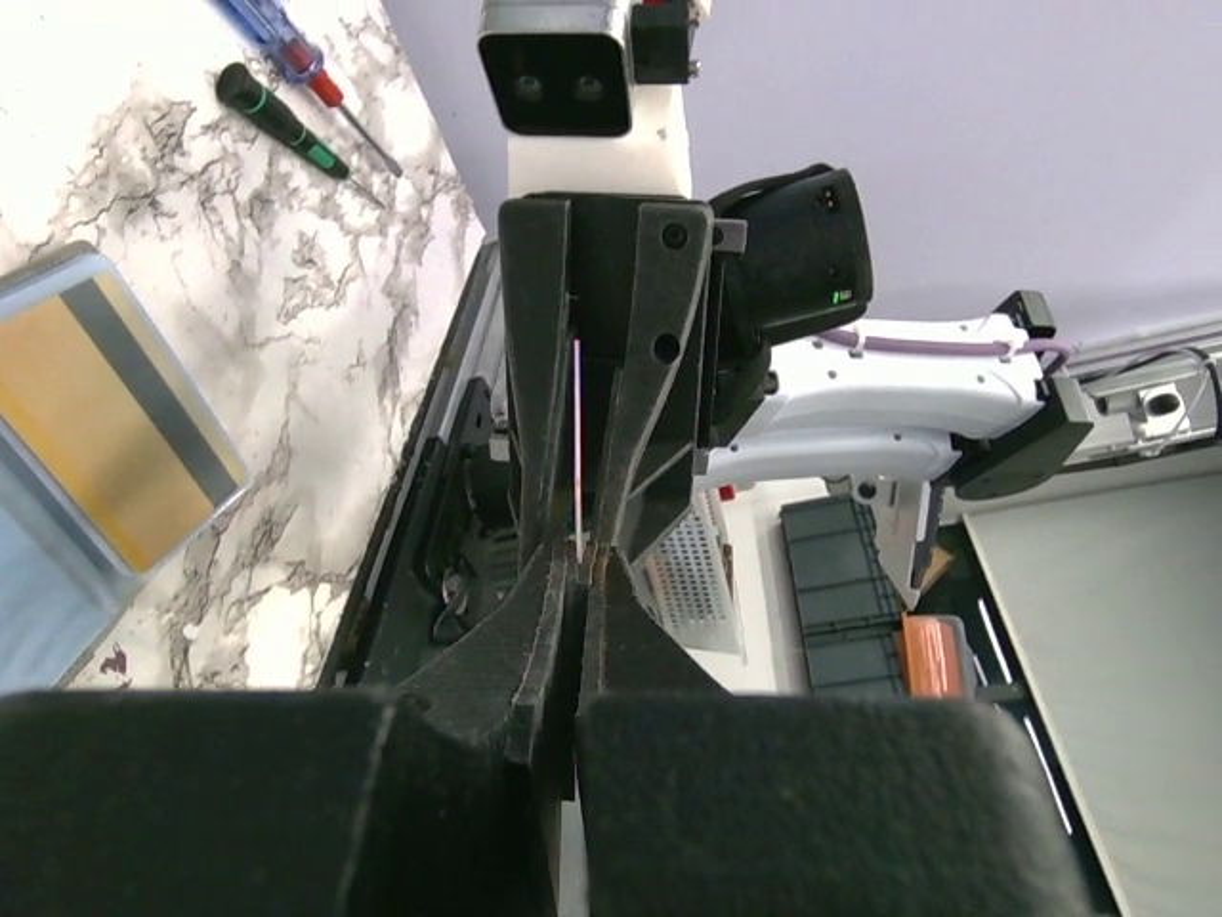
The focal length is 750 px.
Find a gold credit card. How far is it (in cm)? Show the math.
Position in the image: (100, 402)
Endpoints: (31, 305), (187, 535)
Span in the image = √((187 − 31)² + (535 − 305)²) = 278 px
True span ≈ 8.6 cm
Distance = focal length × true span / span in the image = 750 × 8.6 / 278 = 23.2 cm
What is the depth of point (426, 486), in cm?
47.5
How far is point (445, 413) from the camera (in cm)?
52.6
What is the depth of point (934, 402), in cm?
42.0
